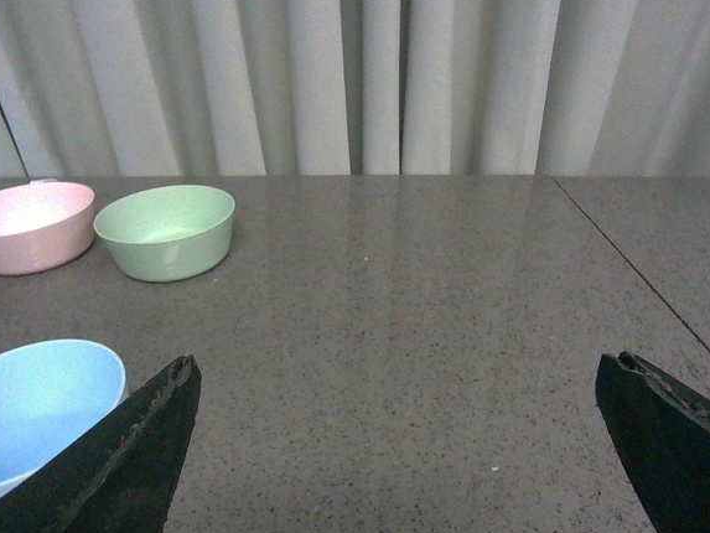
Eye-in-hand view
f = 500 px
Question: Tell me how to nudge the arm so it's aiming right at the blue cup seen at (17,407). Round it.
Answer: About 16 cm to the left and 11 cm down.

Question: How far must the jaws travel forward to reach the level of the blue cup seen at (17,407)? Round it.
Answer: Approximately 9 cm.

